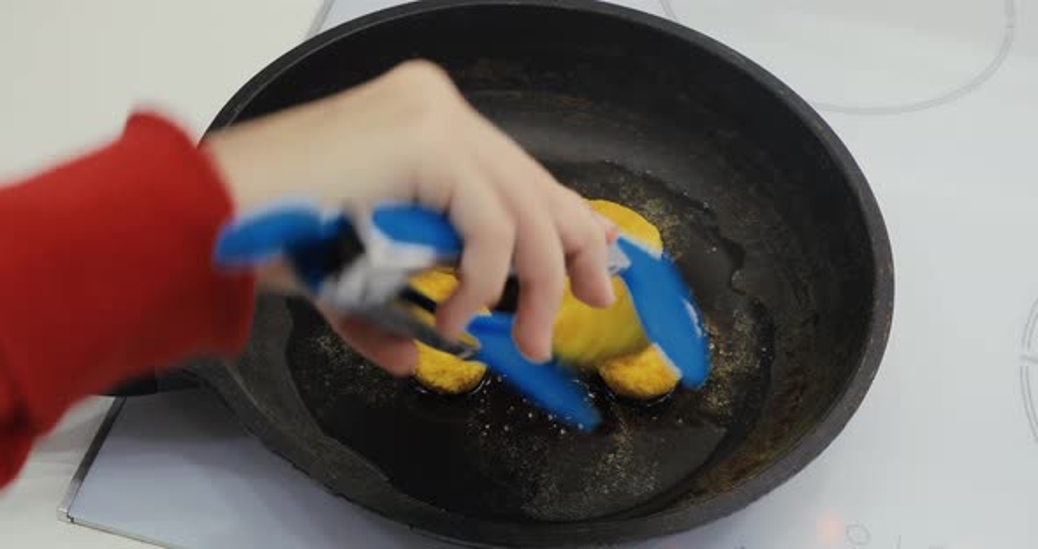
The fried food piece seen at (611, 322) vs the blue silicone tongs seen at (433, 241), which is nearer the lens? the blue silicone tongs
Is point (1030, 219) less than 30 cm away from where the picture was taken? no
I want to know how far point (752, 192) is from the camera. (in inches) around 26.9 in
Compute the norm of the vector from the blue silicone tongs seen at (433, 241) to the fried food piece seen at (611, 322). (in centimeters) around 16.8 cm
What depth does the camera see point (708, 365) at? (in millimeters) around 630 mm
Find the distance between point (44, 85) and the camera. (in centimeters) around 68.1 cm
